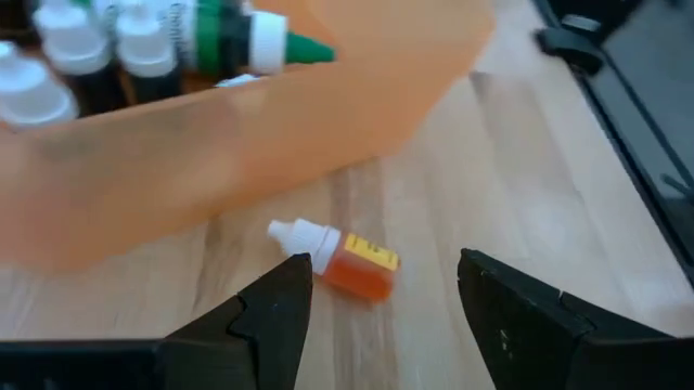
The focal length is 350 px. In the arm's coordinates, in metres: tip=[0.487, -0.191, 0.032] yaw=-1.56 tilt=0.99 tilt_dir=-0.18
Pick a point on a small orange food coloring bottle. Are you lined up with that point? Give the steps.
Small orange food coloring bottle: at (357, 265)
Going straight down, the gripper lands at: (364, 282)
Offset right in the picture ≈ -0.003 m
Offset up in the picture ≈ 0.004 m
Picture right, in the arm's axes = (cos(yaw), sin(yaw)) = (cos(-1.56), sin(-1.56)) = (0.011, -1.000)
Picture up, in the arm's axes = (-sin(yaw), cos(yaw)) = (1.000, 0.011)
Move = offset right × picture right + offset up × picture up = -0.003 × (0.011, -1.000) + 0.004 × (1.000, 0.011) = (0.004, 0.003) m
New position = tip + move = (0.487, -0.191) + (0.004, 0.003) = (0.491, -0.188) m
Length of the move = √(0.004² + 0.003²) = 0.005 m
Lined up (within 0.02 m)? 0.005 < 0.02, so yes
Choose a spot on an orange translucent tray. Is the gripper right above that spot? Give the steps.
Orange translucent tray: at (272, 130)
Going straight down, the gripper lands at: (364, 282)
Offset right in the picture ≈ -0.039 m
Offset up in the picture ≈ 0.032 m
Picture right, in the arm's axes = (cos(yaw), sin(yaw)) = (cos(-1.56), sin(-1.56)) = (0.011, -1.000)
Picture up, in the arm's axes = (-sin(yaw), cos(yaw)) = (1.000, 0.011)
Move = offset right × picture right + offset up × picture up = -0.039 × (0.011, -1.000) + 0.032 × (1.000, 0.011) = (0.032, 0.039) m
New position = tip + move = (0.487, -0.191) + (0.032, 0.039) = (0.519, -0.152) m
Length of the move = √(0.032² + 0.039²) = 0.050 m
Lined up (within 0.02 m)? 0.050 ≥ 0.02, so no
